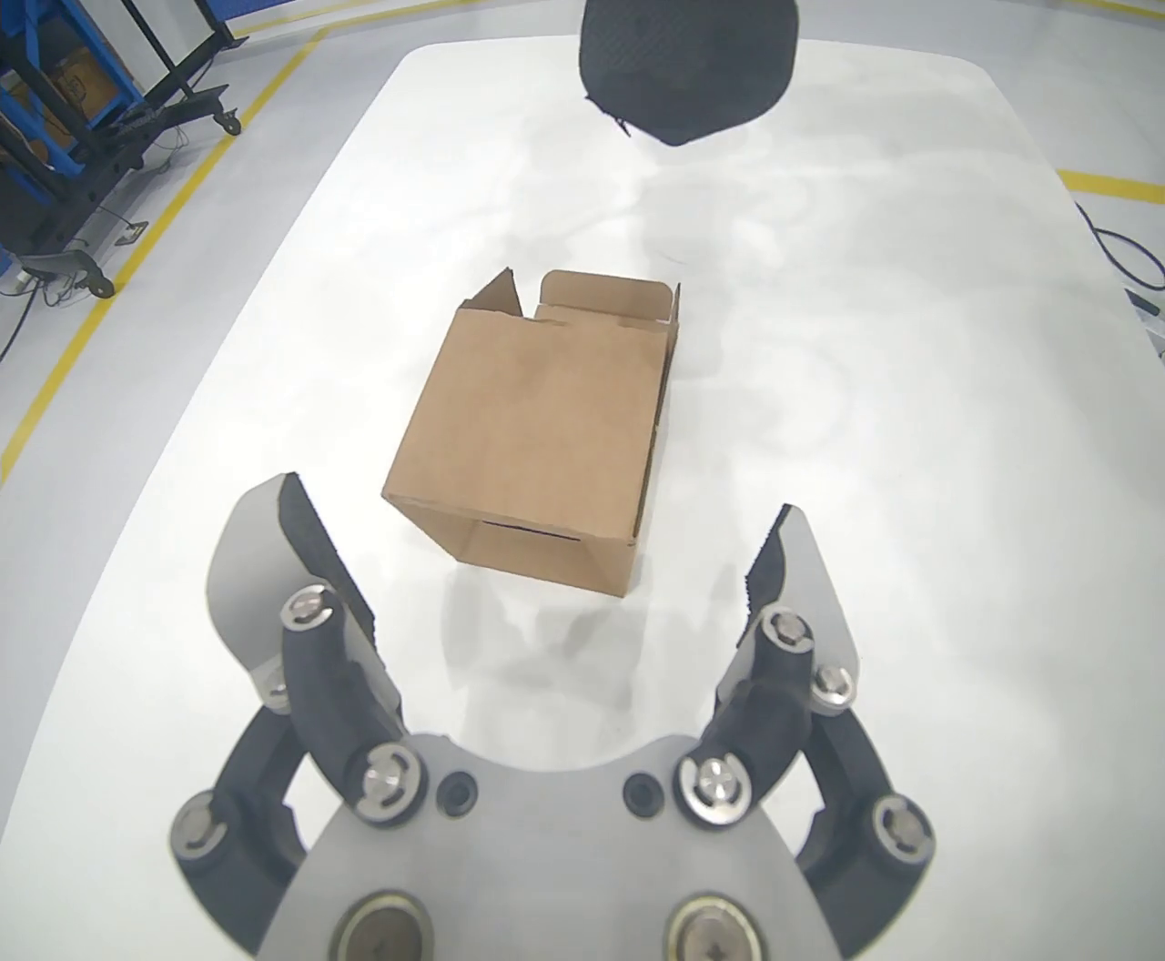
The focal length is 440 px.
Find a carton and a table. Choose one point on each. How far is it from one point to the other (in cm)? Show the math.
Carton: pixel (537, 427), depth ≈ 13.6 cm
Table: pixel (820, 365), depth ≈ 23.3 cm
Difference across the image ≈ 15.7 cm
Depth difference = 23.3 - 13.6 = 9.7 cm
Straight-line distance = √(difference across the image² + depth difference²) = √(15.7² + 9.7²) = 18.5 cm
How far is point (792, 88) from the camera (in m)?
0.350
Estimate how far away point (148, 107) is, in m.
1.771
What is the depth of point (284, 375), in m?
0.268
